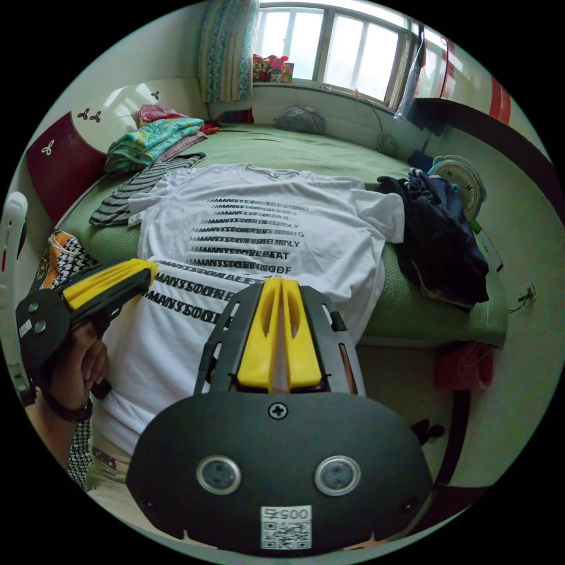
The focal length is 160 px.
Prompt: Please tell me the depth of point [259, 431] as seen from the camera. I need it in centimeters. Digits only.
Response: 3.9

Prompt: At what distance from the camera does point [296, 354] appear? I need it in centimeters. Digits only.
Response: 6.9

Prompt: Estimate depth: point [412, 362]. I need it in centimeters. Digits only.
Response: 62.2

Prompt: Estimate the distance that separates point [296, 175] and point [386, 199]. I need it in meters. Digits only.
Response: 0.275

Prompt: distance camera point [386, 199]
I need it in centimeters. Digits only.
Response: 29.6

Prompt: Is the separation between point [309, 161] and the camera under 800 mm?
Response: Yes.

